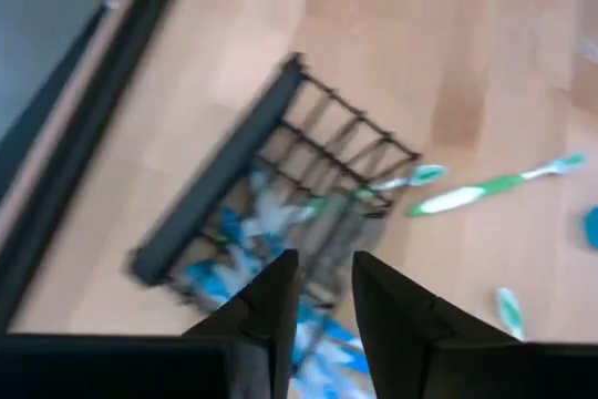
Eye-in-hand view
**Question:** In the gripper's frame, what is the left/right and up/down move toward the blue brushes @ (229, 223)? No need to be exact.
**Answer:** left by 5 cm, down by 5 cm

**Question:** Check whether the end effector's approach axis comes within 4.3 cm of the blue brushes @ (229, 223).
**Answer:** no

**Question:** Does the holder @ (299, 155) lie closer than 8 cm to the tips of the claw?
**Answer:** no

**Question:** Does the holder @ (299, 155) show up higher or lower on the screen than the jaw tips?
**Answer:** higher

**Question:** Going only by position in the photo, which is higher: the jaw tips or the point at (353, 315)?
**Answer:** the jaw tips

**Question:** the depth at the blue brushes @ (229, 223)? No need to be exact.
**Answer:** 26 cm

